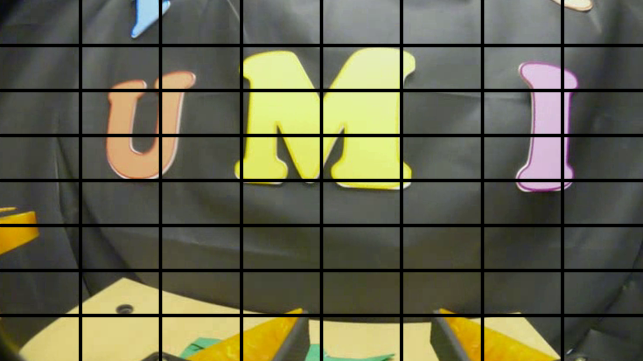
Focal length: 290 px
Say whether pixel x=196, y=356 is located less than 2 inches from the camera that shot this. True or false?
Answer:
false
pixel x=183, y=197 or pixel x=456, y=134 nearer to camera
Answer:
pixel x=456, y=134
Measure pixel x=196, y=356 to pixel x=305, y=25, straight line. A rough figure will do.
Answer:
25 inches
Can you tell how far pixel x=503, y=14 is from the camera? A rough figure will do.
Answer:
17 inches
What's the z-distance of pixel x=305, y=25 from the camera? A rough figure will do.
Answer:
21 inches
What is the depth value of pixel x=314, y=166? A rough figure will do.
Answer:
21 inches
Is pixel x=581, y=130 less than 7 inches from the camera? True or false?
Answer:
false
